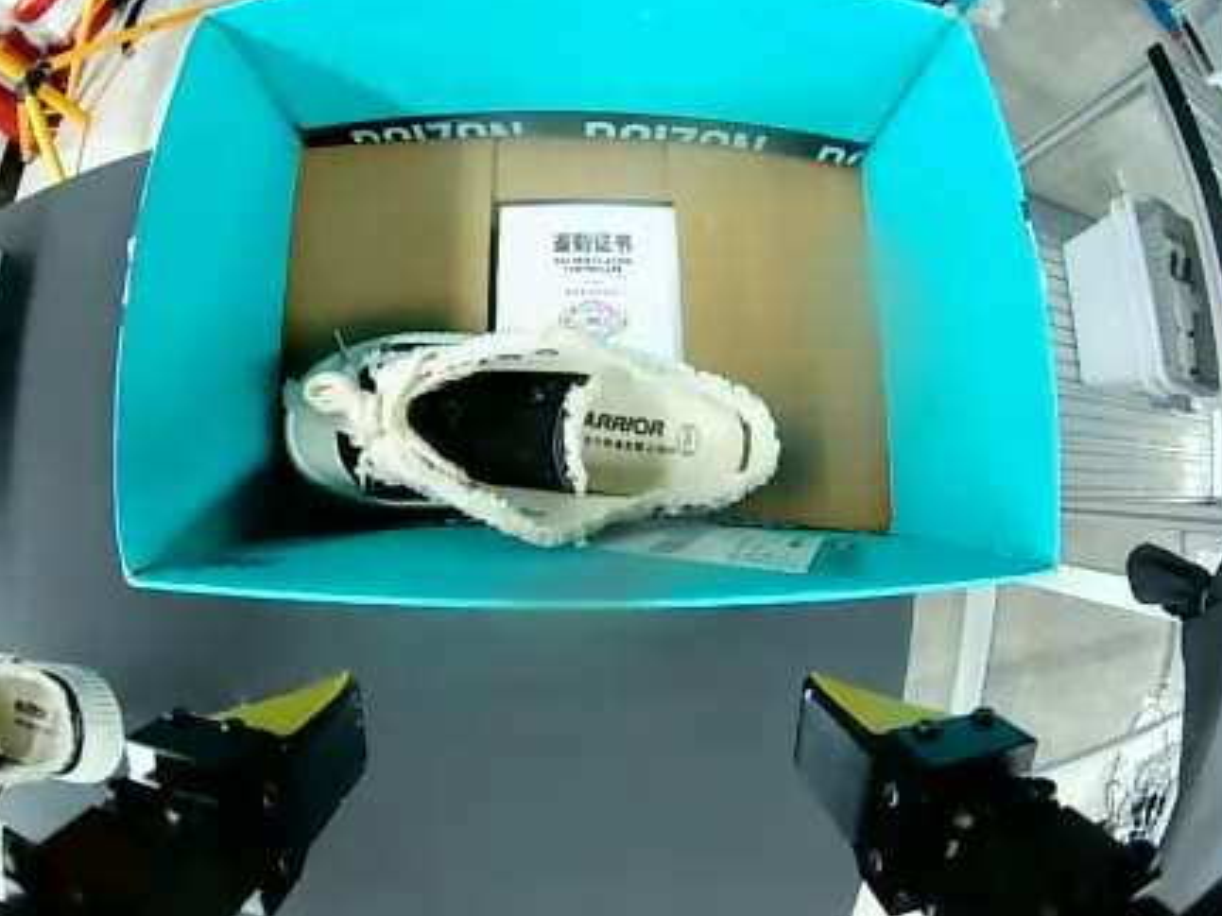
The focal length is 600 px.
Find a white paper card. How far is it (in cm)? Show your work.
Location: (588, 267)
Edges: (494, 280), (679, 280)
Size in the image = 679 - 494 = 185 px
Real size ~ 11.2 cm
Distance from the camera = focal length * real size / size in the image = 600 * 11.2 / 185 = 36.3 cm
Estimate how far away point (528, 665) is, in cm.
35.0
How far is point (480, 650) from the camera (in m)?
0.350
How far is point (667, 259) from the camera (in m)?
0.346
